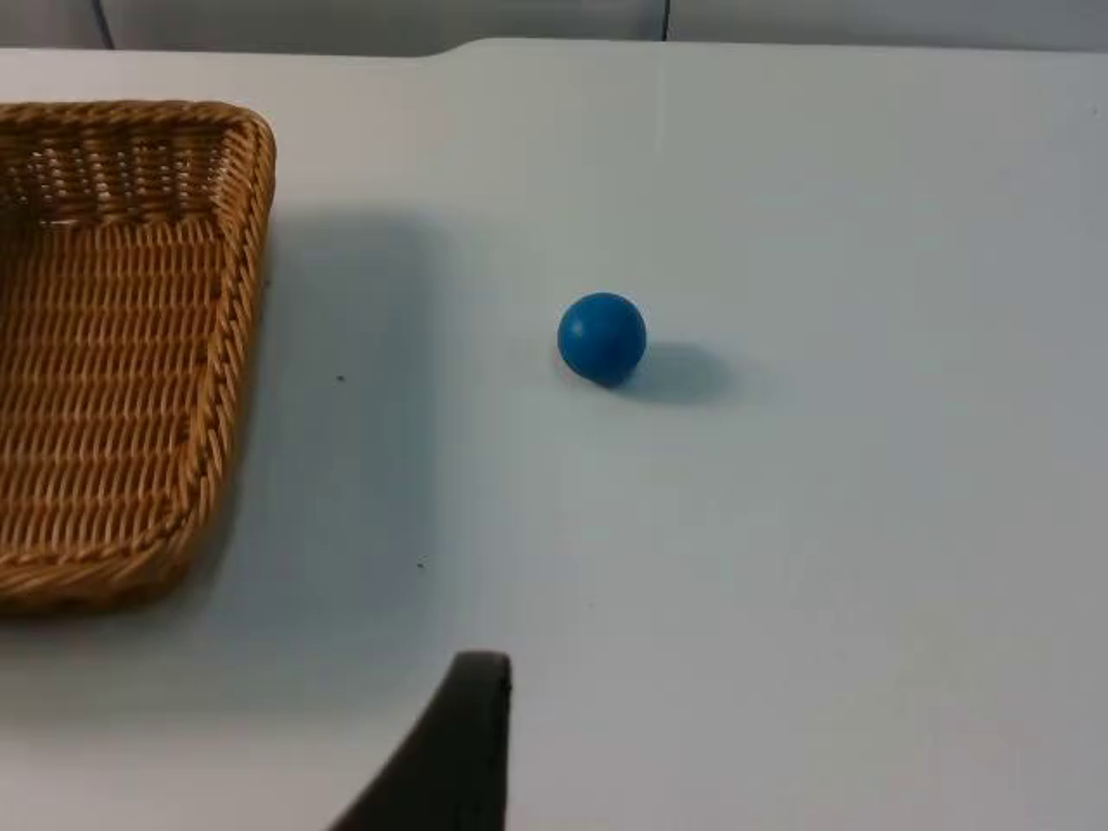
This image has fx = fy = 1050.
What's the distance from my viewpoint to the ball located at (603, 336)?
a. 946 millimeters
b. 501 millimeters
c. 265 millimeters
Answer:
b
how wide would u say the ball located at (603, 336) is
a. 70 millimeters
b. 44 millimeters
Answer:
b
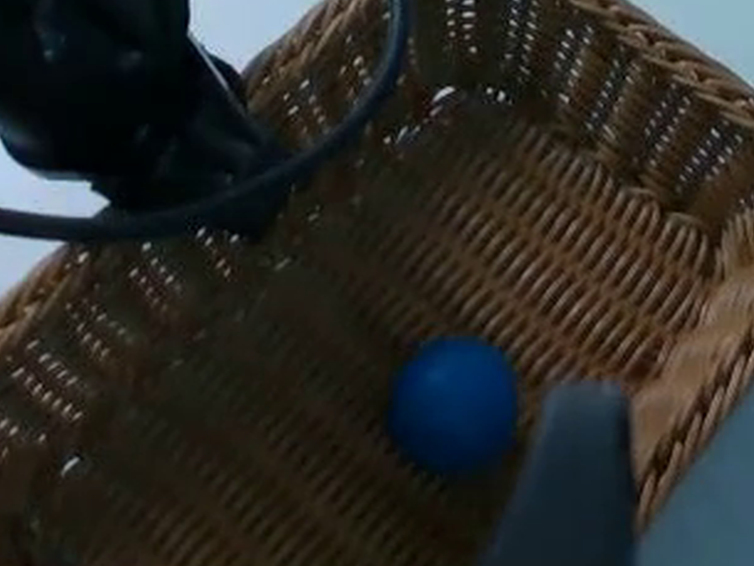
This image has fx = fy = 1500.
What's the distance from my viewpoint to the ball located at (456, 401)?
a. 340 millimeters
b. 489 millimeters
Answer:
b
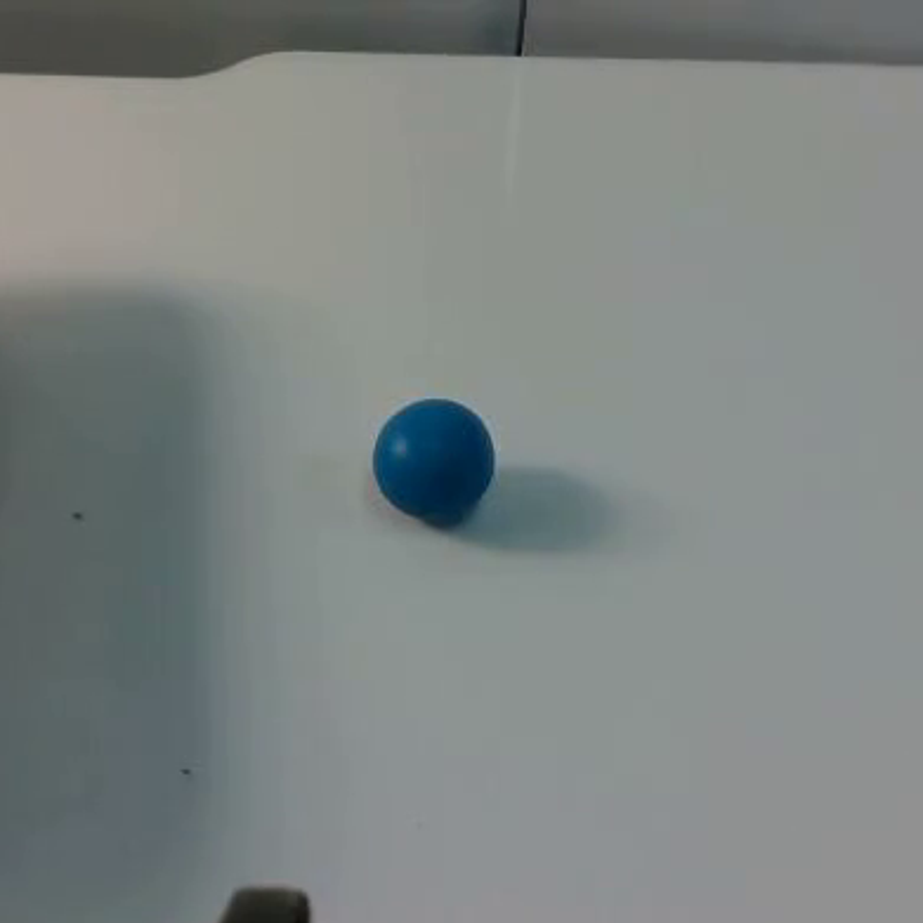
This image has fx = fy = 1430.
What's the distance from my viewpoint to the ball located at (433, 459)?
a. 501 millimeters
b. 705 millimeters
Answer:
a
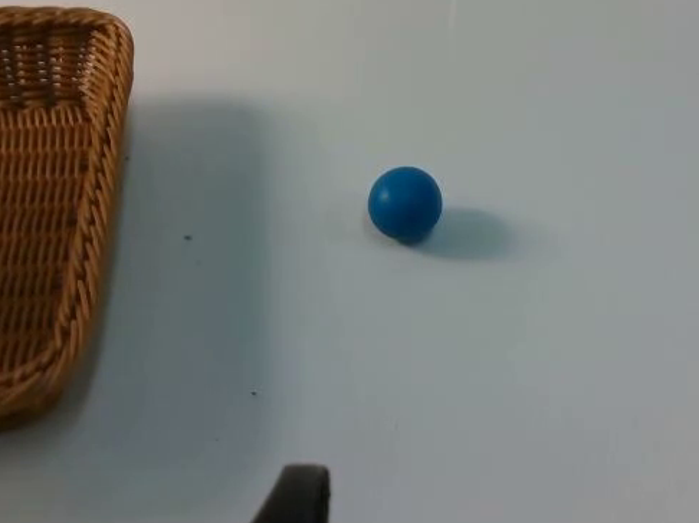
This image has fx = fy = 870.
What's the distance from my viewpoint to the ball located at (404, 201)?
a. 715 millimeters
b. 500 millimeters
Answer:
b
